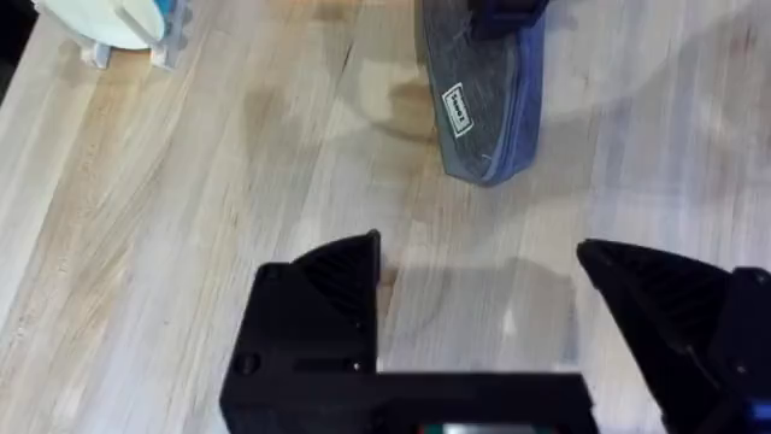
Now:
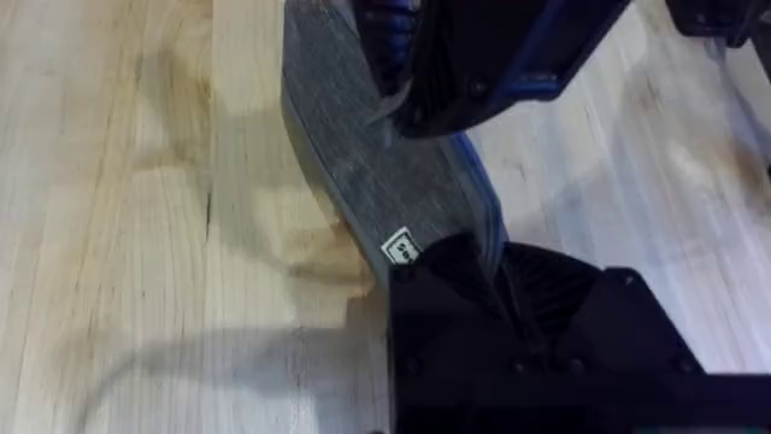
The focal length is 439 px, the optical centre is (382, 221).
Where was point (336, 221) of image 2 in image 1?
[427, 83]
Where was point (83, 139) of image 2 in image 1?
out of view
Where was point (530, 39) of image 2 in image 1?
out of view
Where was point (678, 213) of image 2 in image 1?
[717, 148]
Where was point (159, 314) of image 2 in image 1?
[303, 112]
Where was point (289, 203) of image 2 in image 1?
[400, 63]
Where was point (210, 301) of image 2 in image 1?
[333, 113]
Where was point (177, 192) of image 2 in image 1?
[331, 39]
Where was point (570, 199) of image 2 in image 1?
[619, 112]
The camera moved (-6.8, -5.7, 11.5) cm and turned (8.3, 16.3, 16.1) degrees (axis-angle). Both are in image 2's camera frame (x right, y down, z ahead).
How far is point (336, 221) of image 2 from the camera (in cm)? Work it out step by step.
Same point in image 1: (427, 83)
Lens distortion: small
With the camera's turn undone = (427, 83) rotated by (-8.3, -16.3, -16.1) degrees = (272, 158)
Shift in x = 272 − 336 = -64 px
Pixels from centre = 272 − 382 = -110 px
Depth = (focal length × move right − pixels from centre × move ahead) / shift = (439 × (-6.8) − (-110) × 11.5) / (-64) = (-2985.2 − (-1265)) / (-64) = -1720.2 / (-64) = 26.9 cm
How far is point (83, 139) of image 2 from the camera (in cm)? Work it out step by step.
Same point in image 1: out of view, so can't triangulate
Depth by eye ≈ 27.7 cm
